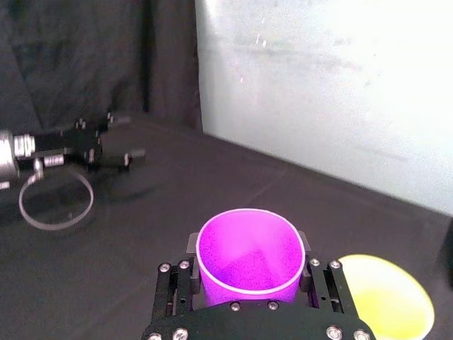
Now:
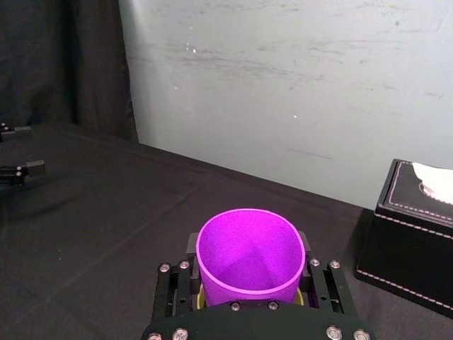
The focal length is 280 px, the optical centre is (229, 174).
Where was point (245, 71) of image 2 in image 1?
[317, 65]
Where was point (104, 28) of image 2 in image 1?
[179, 22]
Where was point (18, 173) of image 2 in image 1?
[126, 163]
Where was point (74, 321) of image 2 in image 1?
hidden
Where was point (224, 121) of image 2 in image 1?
[289, 115]
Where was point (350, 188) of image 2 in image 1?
[422, 191]
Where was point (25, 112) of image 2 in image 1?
[106, 102]
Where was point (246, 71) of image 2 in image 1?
[318, 65]
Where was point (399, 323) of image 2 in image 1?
out of view
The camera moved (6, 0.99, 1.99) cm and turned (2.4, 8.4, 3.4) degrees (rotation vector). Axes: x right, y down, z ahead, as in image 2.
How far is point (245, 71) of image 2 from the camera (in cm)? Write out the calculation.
Same point in image 1: (317, 65)
Lens distortion: small
Without the rotation = (317, 65) rotated by (-2.4, -8.4, -3.4) degrees = (267, 78)
Parallax in x = 267 - 245 = 22 px
Pixels from centre = 267 - 229 = 38 px
Depth = (focal length · move right - pixels from centre · move ahead) / parallax = (280 · 6 - 38 · 1.99) / 22 = (1680 - 75.62) / 22 = 1604.38 / 22 = 72.9 cm
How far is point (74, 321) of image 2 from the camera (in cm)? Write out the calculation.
Same point in image 1: hidden, so can't triangulate
Depth by eye ≈ 25.4 cm
